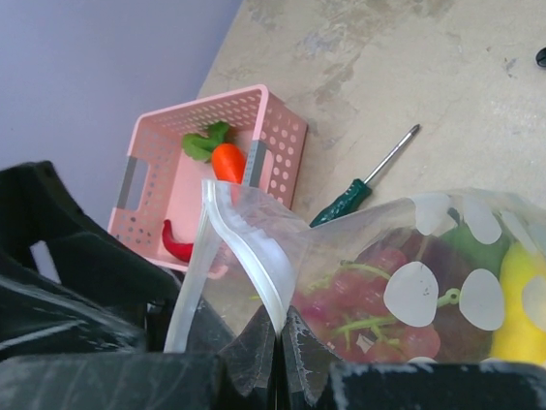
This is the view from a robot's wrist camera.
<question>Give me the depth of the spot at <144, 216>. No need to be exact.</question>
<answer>65 centimetres</answer>
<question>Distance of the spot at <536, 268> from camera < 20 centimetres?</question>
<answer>no</answer>
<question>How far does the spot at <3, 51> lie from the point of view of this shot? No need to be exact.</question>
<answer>56 centimetres</answer>
